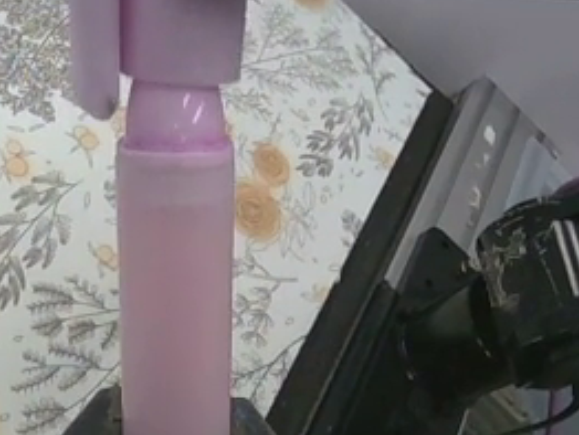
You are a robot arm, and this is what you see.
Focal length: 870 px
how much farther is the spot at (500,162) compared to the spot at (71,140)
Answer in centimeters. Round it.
25 cm
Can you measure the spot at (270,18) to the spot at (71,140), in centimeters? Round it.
21 cm
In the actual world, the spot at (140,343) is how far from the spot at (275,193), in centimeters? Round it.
41 cm
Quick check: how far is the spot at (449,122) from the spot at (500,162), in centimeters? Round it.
5 cm
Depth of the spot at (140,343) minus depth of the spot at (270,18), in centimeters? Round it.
-49 cm
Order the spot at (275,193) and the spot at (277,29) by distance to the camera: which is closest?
the spot at (275,193)
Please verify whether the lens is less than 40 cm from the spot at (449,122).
no
